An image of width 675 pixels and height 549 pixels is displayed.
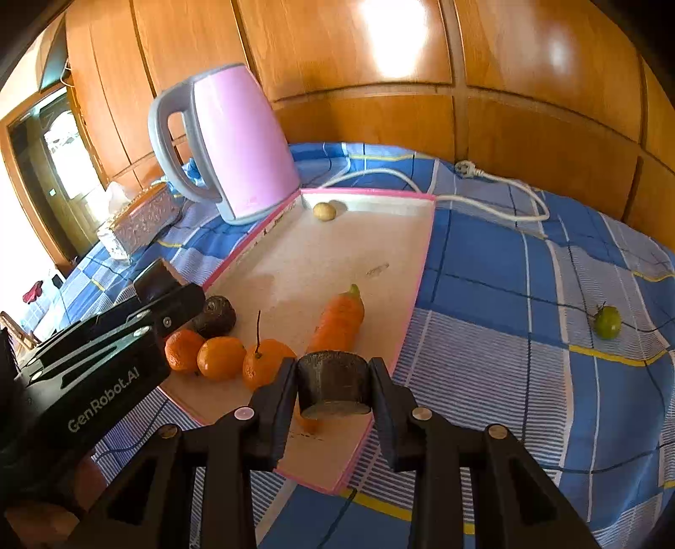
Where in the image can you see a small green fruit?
[608, 322]

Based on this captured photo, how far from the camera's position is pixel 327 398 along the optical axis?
9.5cm

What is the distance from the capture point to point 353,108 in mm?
377

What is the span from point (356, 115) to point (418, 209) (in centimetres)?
25.3

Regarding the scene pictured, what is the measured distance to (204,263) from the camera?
1.039 ft

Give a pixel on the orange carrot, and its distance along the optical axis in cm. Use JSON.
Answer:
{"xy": [340, 319], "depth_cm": 17.4}

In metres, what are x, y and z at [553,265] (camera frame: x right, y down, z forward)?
(0.243, -0.031, 0.207)

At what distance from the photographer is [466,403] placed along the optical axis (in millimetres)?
146

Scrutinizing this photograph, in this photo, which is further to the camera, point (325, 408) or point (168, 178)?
point (168, 178)

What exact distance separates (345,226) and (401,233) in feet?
0.223

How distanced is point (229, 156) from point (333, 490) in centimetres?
36.0

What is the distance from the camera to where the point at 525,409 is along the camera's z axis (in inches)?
5.13

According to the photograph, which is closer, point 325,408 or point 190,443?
point 190,443

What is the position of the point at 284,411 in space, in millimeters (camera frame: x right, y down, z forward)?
(-17, 41, 84)

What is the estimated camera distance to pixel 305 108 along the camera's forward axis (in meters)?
0.406

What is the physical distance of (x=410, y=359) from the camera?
0.178 meters

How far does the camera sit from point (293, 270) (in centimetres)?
26.3

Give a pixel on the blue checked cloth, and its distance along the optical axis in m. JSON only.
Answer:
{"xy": [506, 262], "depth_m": 0.224}

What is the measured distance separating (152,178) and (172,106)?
0.729 metres

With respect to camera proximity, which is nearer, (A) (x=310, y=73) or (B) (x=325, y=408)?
(B) (x=325, y=408)
